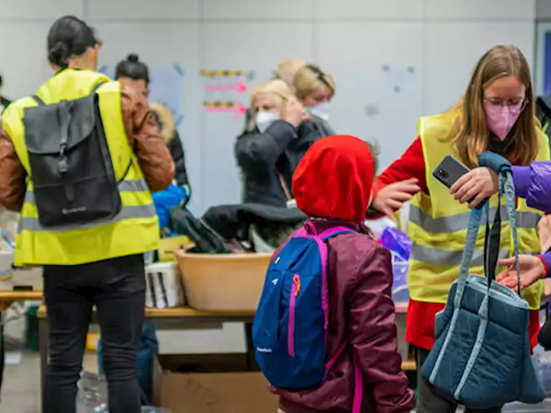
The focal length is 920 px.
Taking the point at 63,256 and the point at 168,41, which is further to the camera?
the point at 168,41

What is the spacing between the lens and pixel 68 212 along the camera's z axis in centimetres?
292

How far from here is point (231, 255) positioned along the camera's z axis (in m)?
3.34

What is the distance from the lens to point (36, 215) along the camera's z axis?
3021 mm

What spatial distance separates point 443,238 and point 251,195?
5.22 feet

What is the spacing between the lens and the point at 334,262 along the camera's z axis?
2138 millimetres

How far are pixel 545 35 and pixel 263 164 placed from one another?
3.61 meters

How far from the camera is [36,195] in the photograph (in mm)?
2962

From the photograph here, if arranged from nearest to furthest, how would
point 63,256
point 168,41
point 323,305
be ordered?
point 323,305, point 63,256, point 168,41

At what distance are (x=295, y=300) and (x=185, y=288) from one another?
1376 mm

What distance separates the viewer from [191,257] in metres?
3.36

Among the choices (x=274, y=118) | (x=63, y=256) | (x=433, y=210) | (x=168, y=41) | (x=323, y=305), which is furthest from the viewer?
(x=168, y=41)

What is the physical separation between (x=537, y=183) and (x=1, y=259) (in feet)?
7.64

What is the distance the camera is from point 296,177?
7.34 ft

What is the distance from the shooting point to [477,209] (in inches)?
81.5

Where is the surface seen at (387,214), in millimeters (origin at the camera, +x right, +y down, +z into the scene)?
(292, 21, 2376)

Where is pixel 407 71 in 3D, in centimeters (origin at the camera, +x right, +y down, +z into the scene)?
(95, -97, 659)

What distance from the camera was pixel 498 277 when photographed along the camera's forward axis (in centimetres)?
233

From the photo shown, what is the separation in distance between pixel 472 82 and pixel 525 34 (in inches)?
174

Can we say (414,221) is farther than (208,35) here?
No

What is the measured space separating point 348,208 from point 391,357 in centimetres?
37

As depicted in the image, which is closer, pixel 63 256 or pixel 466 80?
pixel 63 256

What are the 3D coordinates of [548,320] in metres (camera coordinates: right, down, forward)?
(0.66, 0.28, 2.20)
